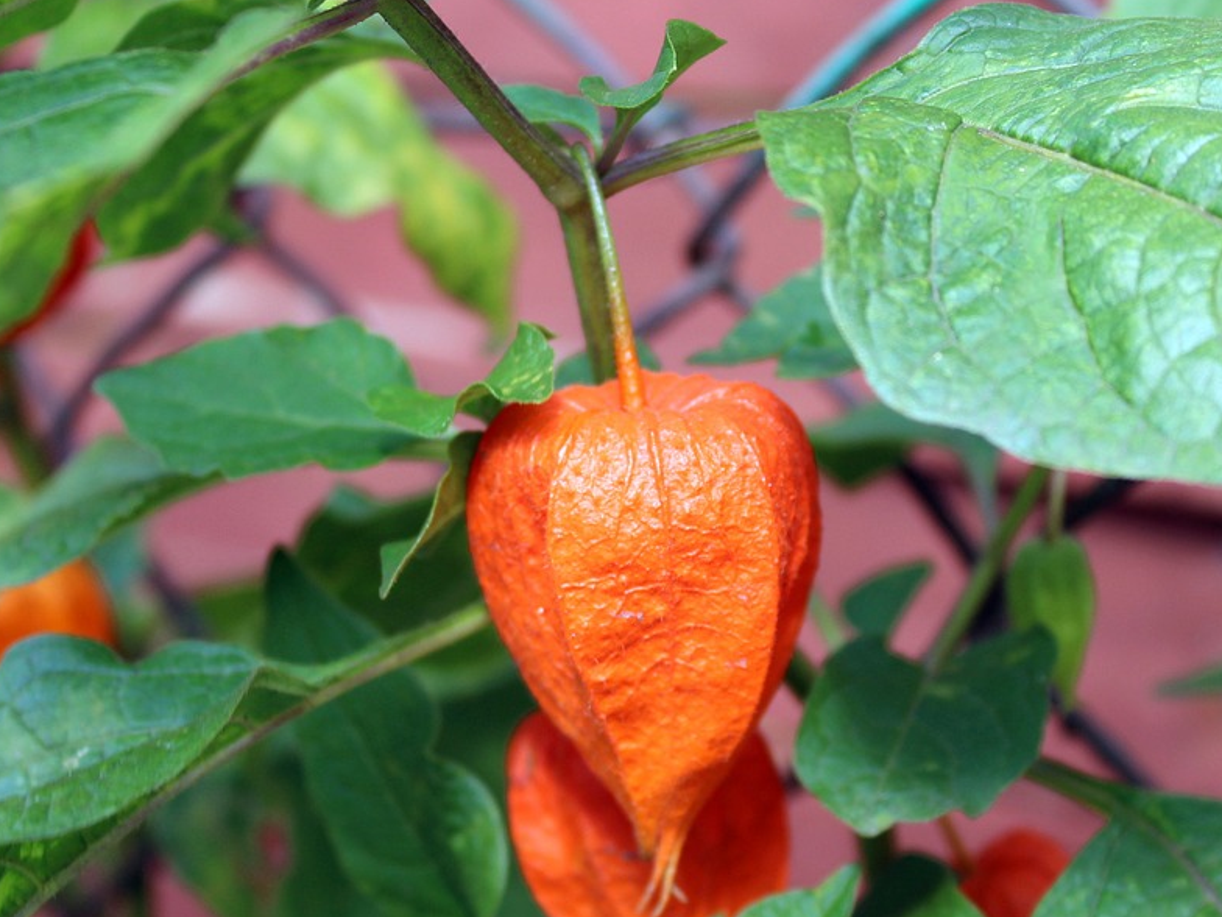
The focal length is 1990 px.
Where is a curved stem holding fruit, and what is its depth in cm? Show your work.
Location: (610, 295)
Edge pixels: (582, 152), (630, 409)
Apparent size = sqrt((630 - 582)**2 + (409 - 152)**2) = 261 px
Actual size ~ 2.8 cm
Depth = focal length * actual size / apparent size = 1990 * 2.8 / 261 = 21.3 cm
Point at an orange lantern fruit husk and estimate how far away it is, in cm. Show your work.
Location: (650, 579)
Edge pixels: (638, 375), (666, 899)
Apparent size = sqrt((666 - 638)**2 + (899 - 375)**2) = 525 px
Actual size ~ 5.3 cm
Depth = focal length * actual size / apparent size = 1990 * 5.3 / 525 = 20.1 cm
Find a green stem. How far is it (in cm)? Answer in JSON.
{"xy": [474, 86], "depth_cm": 20.8}
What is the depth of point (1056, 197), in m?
0.18
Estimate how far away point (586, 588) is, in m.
0.20
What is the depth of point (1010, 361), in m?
0.17
